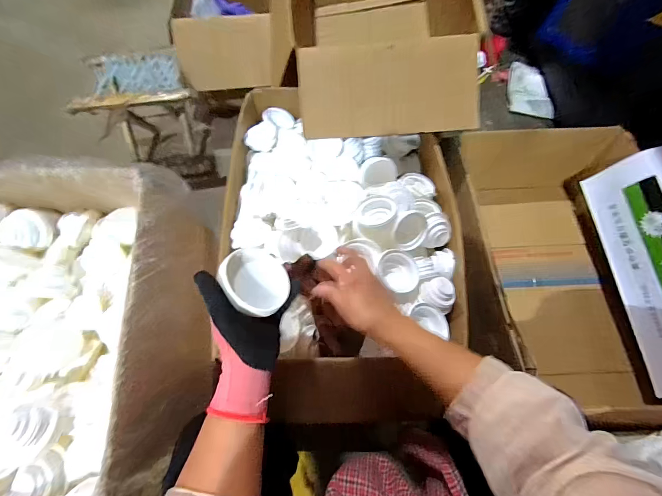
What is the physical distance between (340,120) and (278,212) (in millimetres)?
251

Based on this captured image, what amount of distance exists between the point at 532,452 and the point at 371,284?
23.7 centimetres

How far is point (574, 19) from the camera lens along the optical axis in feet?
3.65

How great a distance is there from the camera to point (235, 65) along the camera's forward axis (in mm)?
1035

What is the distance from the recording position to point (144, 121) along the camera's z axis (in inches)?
43.27

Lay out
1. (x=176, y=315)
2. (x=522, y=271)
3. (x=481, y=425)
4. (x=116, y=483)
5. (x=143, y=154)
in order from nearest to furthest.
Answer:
1. (x=481, y=425)
2. (x=116, y=483)
3. (x=176, y=315)
4. (x=143, y=154)
5. (x=522, y=271)

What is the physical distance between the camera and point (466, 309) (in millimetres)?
559

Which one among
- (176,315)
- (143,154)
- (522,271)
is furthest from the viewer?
(522,271)

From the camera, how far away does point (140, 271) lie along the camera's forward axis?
0.51m

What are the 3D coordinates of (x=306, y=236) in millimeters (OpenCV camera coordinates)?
(-51, -23, 651)

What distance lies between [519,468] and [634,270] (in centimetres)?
77.5

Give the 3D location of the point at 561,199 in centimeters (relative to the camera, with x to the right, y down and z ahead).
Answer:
(79.0, -16.7, 107.7)

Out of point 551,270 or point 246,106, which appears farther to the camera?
point 551,270

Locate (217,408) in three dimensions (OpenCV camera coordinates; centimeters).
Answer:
(-11.5, 16.3, 31.9)

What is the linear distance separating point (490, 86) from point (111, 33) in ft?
6.07

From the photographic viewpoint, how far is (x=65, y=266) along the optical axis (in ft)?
2.12

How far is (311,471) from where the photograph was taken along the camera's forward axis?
73.6cm

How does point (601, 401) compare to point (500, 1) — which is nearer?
point (601, 401)

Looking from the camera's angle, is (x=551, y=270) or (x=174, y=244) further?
(x=551, y=270)

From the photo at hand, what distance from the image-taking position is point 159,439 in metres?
0.46

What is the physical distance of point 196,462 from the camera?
11.96 inches

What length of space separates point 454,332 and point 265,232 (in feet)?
1.33

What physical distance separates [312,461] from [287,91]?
0.94 metres
